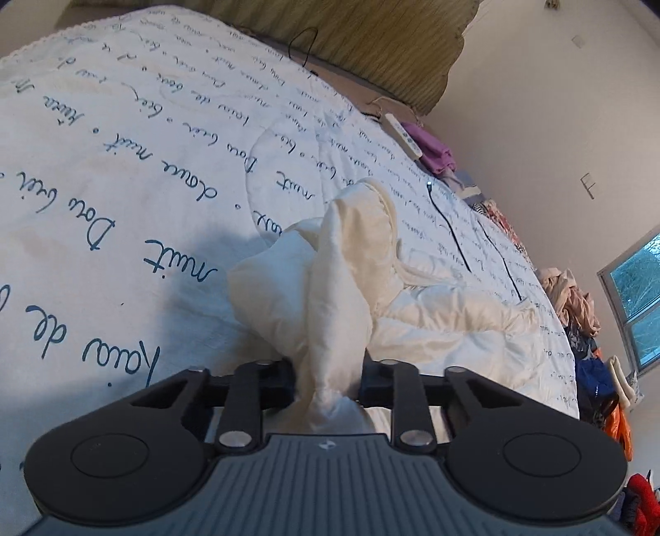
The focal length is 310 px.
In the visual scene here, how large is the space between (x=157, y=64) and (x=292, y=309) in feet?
1.042

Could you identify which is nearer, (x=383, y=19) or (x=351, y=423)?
(x=351, y=423)

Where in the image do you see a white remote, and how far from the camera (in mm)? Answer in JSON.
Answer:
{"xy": [406, 136], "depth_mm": 907}

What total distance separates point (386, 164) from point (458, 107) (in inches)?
75.68

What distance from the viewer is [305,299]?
0.121 m

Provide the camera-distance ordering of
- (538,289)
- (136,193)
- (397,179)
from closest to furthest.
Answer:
(136,193)
(397,179)
(538,289)

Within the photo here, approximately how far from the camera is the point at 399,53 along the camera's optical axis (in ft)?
3.654

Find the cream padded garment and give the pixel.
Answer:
(371, 280)

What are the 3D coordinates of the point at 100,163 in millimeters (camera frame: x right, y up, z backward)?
(-144, 70, -149)

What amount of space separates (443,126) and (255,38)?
177.8cm

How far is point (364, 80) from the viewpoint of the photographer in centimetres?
119.1

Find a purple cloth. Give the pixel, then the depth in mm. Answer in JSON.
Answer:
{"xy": [433, 144], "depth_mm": 981}

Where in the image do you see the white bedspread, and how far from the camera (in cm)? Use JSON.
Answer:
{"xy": [124, 165], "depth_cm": 16.2}

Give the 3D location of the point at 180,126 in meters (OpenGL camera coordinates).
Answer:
(-0.124, 0.124, -0.220)

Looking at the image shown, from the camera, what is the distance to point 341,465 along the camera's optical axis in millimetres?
52

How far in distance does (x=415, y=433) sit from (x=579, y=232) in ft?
7.970

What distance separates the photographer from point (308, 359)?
0.106 metres

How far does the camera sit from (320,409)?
0.312ft

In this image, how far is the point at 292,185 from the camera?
0.925ft

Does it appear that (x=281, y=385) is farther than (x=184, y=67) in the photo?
No

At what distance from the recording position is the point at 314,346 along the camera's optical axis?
0.343 feet
